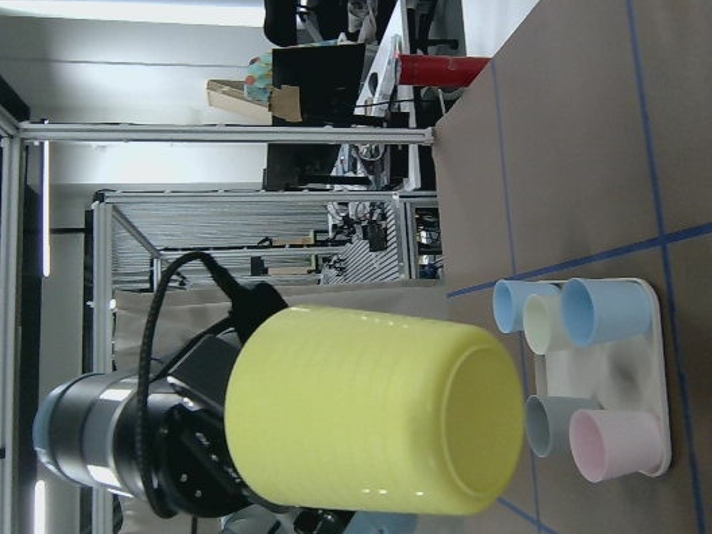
I'm curious how long the yellow cup seen at (359,410) is. -> 0.106 meters.
To pick up the yellow cup seen at (359,410), how wide is it across? -> 0.063 meters.
